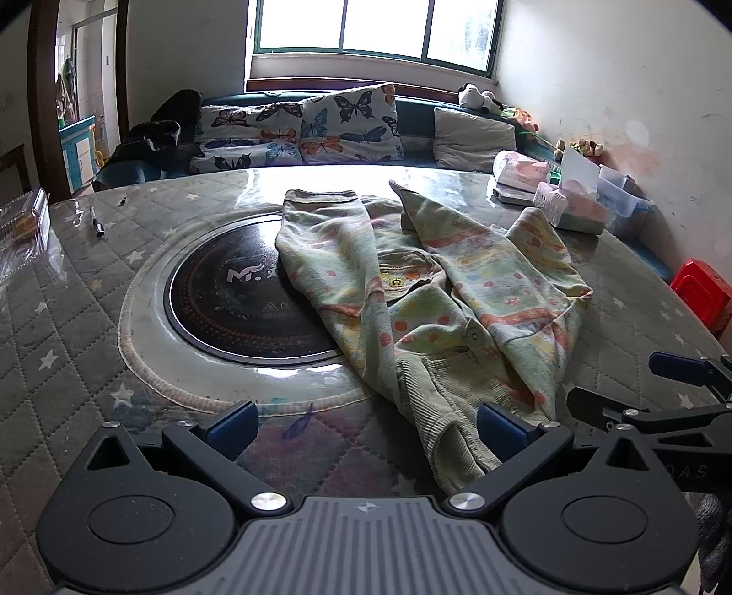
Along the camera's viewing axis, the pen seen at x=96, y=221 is 13.9 inches out.
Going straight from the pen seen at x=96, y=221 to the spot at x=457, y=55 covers 121.0 inches.
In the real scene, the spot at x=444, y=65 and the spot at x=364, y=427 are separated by 122.3 inches, point to point.
